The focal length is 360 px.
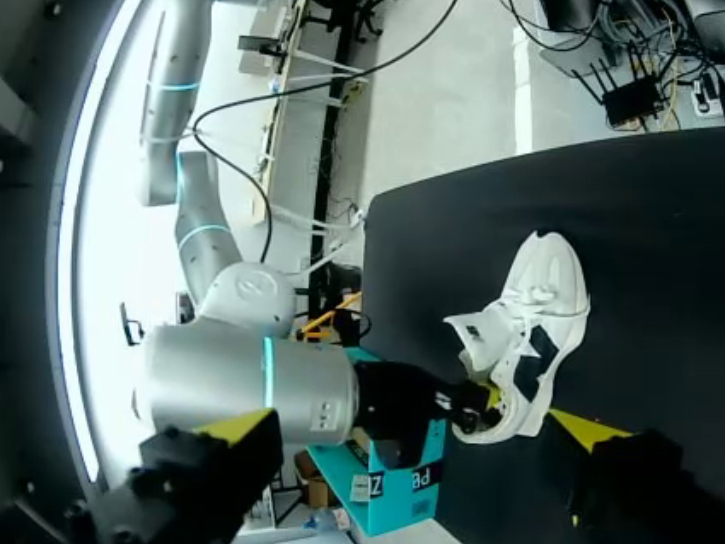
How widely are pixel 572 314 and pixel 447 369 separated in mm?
299

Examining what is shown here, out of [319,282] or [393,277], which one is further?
[319,282]

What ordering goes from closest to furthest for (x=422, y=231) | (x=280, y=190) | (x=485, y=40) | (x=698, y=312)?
(x=698, y=312) < (x=422, y=231) < (x=485, y=40) < (x=280, y=190)

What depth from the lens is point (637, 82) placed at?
75.3cm

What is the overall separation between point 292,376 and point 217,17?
13.430 ft

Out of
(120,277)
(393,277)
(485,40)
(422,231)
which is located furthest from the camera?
(120,277)

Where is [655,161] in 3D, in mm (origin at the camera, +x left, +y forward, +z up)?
(-321, 288, 132)

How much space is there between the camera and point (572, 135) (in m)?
1.154

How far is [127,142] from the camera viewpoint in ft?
8.690

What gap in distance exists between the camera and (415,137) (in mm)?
2200

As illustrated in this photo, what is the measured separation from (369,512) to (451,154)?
1771 mm

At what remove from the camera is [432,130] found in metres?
2.033

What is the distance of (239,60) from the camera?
3.048 meters

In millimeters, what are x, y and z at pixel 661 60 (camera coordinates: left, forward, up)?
(-855, 647, 662)

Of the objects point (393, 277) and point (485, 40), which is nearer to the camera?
point (393, 277)

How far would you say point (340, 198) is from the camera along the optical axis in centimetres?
327.7

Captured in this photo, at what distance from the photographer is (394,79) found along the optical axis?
2.504m

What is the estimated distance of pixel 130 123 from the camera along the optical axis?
263.8 centimetres

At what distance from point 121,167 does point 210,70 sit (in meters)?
1.258

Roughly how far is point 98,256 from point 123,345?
829mm

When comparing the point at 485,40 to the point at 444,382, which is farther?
the point at 485,40

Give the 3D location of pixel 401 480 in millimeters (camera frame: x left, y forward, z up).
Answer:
(-62, 567, -373)

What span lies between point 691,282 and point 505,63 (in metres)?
1.660
